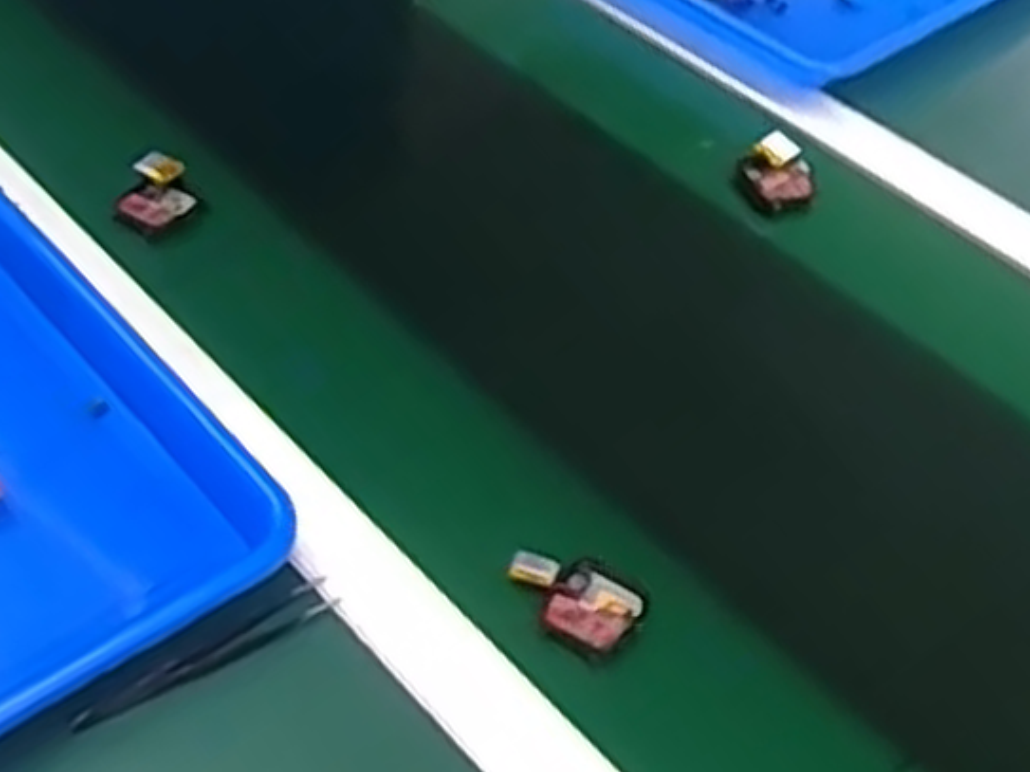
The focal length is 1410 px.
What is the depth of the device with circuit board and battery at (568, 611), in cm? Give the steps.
Opposite edges: (511, 558), (631, 635)
Real span ~ 6.1 cm
Apparent span = sqrt((631 - 511)**2 + (635 - 558)**2) = 143 px
Depth = focal length * real span / apparent span = 1410 * 6.1 / 143 = 60.1 cm
